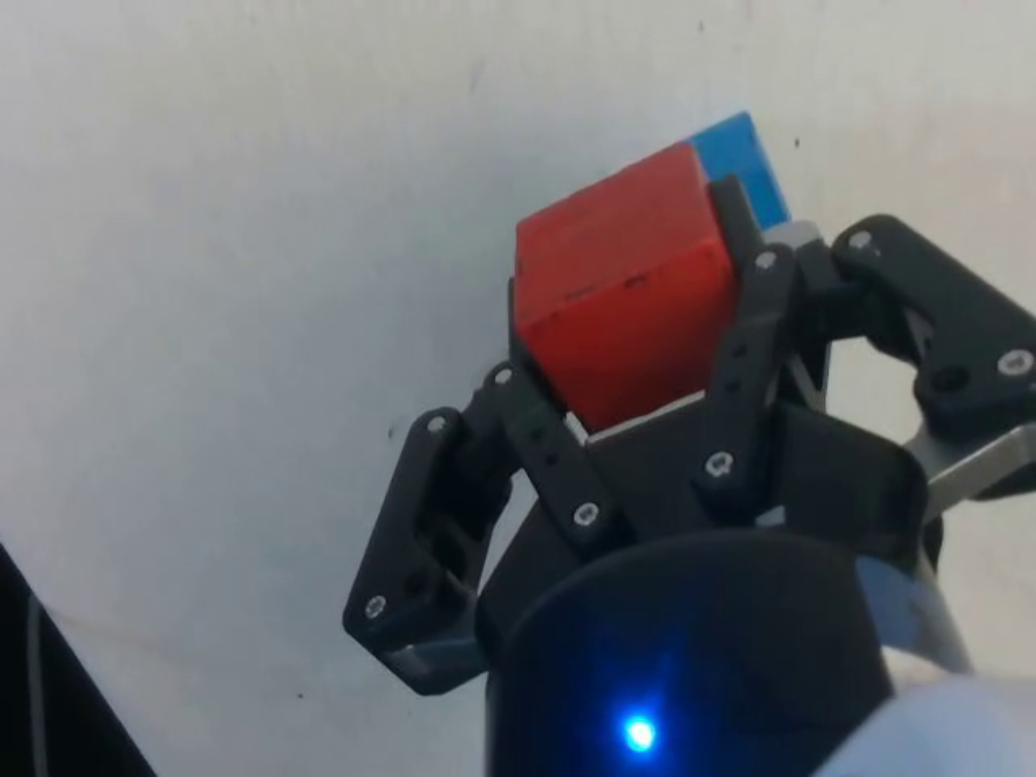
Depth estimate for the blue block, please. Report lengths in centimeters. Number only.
35.2
